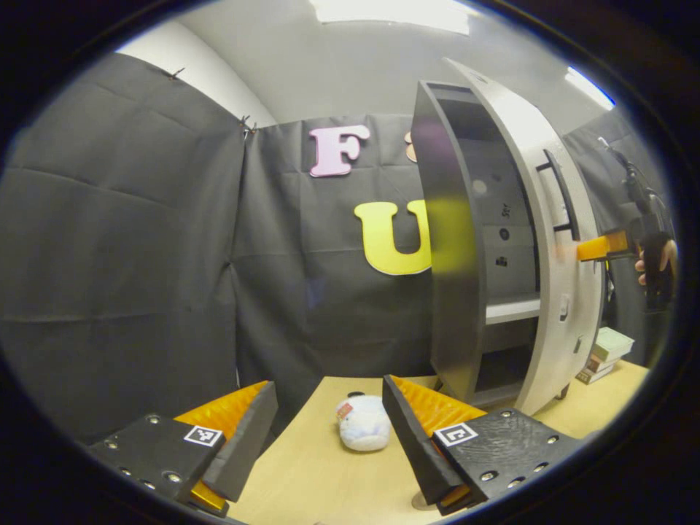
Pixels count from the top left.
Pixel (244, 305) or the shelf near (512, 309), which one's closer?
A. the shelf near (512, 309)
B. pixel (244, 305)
A. the shelf near (512, 309)
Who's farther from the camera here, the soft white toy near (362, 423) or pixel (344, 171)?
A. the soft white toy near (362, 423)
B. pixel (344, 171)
B. pixel (344, 171)
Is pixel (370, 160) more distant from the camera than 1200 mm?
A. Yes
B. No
B. No
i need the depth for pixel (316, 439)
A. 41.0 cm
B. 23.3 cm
A. 41.0 cm
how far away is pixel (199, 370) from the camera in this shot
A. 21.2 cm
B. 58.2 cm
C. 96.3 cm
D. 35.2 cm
B. 58.2 cm
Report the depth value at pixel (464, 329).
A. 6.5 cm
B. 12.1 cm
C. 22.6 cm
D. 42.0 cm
D. 42.0 cm
